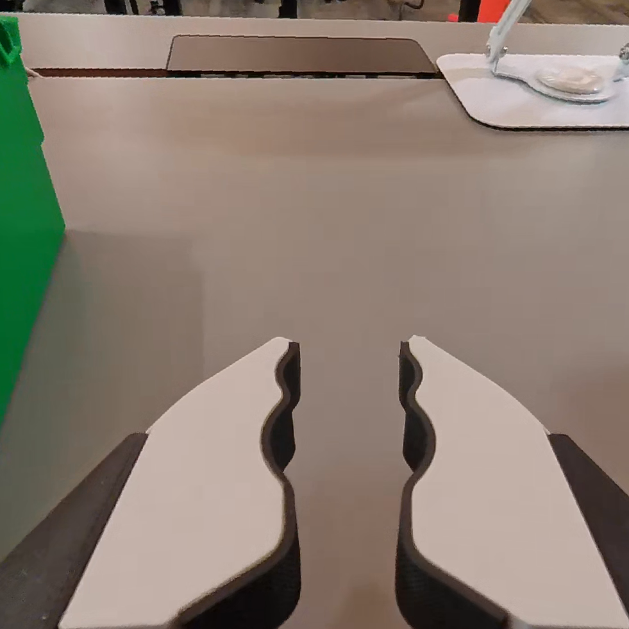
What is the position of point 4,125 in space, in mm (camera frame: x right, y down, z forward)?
(-129, -76, 244)

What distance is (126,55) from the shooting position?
539mm

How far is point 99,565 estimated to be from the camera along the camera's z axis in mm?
69

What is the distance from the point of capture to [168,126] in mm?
430

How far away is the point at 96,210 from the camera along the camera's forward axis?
0.341 meters

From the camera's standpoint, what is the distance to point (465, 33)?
62.1 centimetres

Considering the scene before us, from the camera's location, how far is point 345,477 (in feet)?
0.649

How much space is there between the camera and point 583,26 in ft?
2.136

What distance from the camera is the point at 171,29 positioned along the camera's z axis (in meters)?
0.601

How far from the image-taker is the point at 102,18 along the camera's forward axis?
2.037ft
